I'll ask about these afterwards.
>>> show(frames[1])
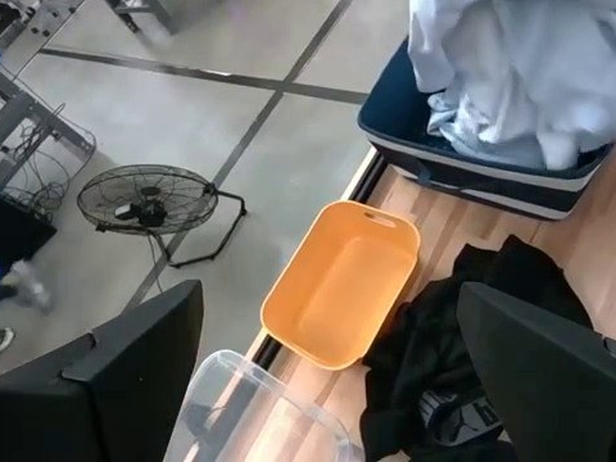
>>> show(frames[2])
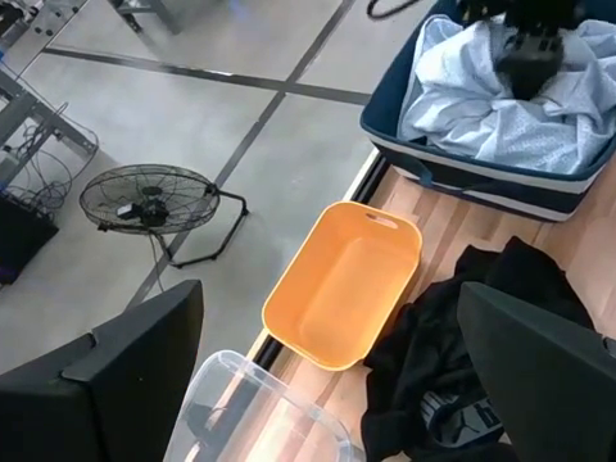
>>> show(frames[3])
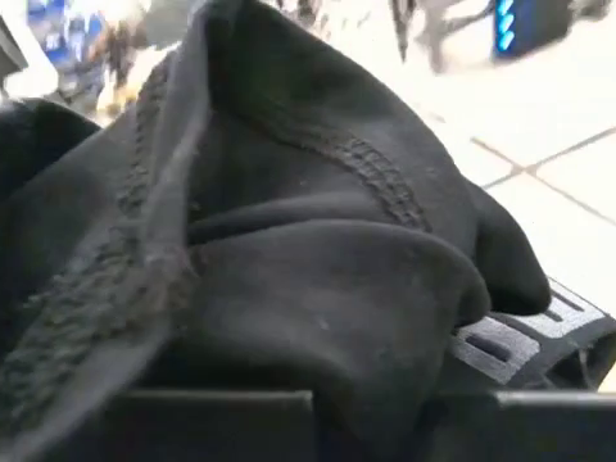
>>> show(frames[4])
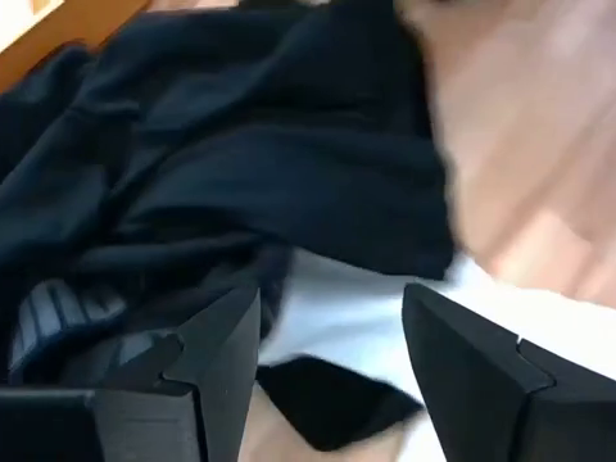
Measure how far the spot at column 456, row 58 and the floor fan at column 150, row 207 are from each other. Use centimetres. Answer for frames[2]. Around 137 centimeters.
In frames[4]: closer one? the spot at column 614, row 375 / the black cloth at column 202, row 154 The black cloth at column 202, row 154, by the look of it.
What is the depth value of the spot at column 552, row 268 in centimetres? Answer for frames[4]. It's roughly 23 centimeters from the lens.
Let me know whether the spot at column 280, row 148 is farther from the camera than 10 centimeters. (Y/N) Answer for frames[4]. Y
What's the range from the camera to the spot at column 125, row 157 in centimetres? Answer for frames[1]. It's about 260 centimeters away.
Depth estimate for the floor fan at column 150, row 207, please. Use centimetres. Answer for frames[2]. I'd estimate 162 centimeters.
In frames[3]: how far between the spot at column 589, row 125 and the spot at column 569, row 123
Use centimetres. About 10 centimeters, straight-line.
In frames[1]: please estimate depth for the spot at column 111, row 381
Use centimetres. 6 centimeters from the camera.
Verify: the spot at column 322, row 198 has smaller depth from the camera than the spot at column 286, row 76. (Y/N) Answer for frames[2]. Y
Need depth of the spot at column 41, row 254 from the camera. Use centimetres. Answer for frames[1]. It's 245 centimeters away.
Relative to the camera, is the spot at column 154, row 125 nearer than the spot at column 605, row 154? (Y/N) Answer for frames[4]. Y
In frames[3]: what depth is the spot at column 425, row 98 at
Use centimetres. About 304 centimeters from the camera.
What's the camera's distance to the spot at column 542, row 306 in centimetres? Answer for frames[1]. The depth is 44 centimeters.
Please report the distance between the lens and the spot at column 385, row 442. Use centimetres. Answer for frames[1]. It's roughly 44 centimeters from the lens.
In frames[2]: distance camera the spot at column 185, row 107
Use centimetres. 260 centimeters or so.
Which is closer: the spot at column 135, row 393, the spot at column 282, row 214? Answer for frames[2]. The spot at column 135, row 393.
